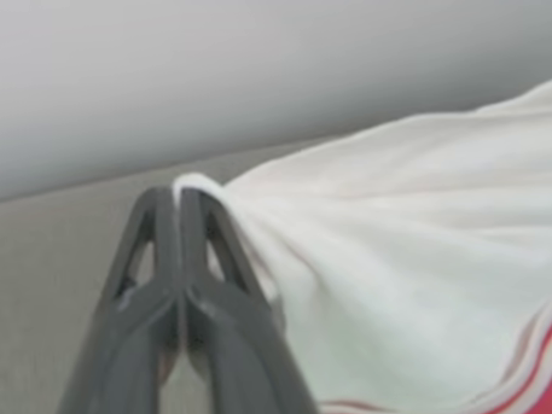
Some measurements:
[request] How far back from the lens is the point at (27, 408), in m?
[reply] 0.372 metres
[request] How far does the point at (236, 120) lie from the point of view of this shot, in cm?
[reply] 61.5 centimetres
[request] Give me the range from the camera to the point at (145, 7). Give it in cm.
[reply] 45.6 centimetres
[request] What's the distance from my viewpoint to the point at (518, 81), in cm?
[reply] 63.1 centimetres
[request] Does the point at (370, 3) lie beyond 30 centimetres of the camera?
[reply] yep
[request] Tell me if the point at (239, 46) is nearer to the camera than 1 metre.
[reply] yep
